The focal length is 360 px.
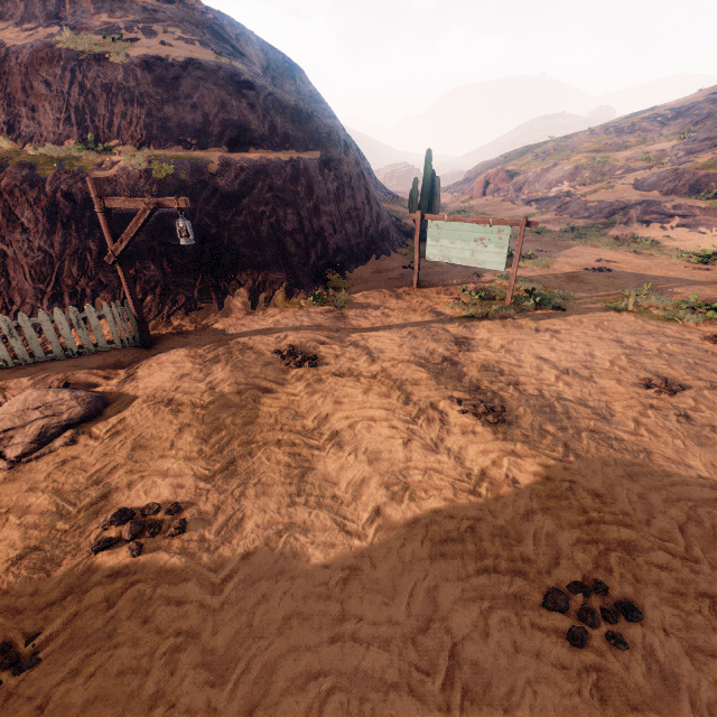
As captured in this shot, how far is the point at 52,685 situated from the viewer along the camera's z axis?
2.58m

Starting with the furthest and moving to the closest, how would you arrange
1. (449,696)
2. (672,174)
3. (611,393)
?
(672,174) > (611,393) > (449,696)

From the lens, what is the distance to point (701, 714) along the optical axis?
7.99ft

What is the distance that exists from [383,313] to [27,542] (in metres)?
7.70

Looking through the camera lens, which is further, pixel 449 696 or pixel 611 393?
pixel 611 393

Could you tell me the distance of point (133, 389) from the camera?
5.89 meters

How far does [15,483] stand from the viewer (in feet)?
14.1

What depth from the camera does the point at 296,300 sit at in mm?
9664

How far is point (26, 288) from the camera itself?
7809 mm

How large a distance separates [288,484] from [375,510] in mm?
1080

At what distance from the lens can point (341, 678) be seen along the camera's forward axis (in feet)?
8.57

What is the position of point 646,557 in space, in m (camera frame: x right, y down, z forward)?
(2.75, 1.89, 3.42)

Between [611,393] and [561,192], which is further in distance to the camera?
[561,192]

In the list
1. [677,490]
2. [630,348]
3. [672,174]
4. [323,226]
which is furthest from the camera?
[672,174]

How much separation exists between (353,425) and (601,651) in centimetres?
339

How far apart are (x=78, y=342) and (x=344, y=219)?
9.84 meters

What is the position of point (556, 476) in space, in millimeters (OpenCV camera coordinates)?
(2376, 1420, 4309)

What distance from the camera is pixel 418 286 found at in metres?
11.5

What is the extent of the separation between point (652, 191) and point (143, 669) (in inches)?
1192

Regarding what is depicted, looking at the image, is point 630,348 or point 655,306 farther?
point 655,306

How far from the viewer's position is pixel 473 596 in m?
3.11

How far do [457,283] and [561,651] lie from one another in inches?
407

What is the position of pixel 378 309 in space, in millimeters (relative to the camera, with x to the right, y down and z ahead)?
(529, -1316, 9680)
